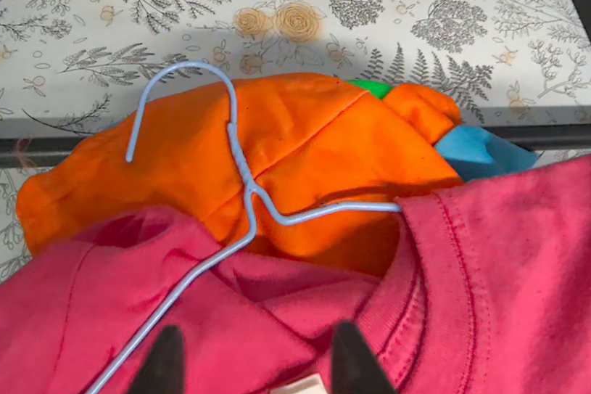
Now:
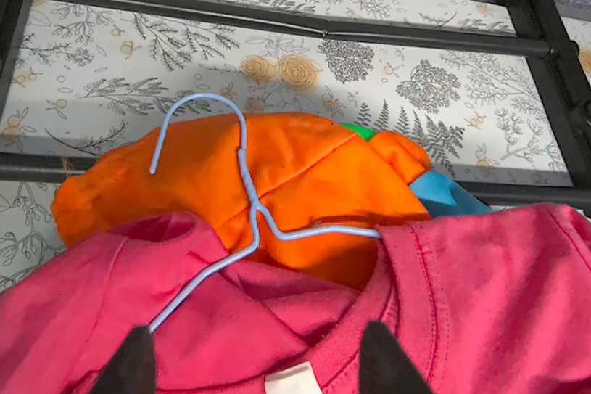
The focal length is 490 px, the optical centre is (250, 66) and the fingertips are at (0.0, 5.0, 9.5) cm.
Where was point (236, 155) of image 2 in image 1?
[225, 131]
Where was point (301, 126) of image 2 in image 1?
[300, 89]
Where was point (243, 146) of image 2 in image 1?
[233, 120]
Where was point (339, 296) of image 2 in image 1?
[352, 289]
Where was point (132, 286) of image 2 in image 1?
[101, 301]
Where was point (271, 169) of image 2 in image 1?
[267, 143]
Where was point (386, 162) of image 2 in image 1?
[405, 120]
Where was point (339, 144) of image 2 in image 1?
[347, 105]
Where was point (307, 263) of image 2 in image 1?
[316, 249]
